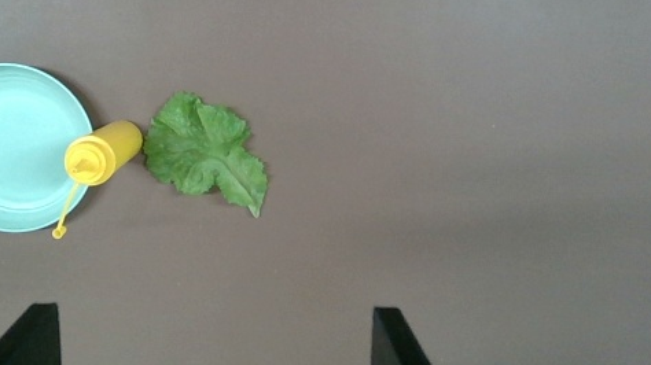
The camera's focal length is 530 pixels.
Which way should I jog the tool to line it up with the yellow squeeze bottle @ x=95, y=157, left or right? left
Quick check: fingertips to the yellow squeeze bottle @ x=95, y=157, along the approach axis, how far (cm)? 32.1 centimetres
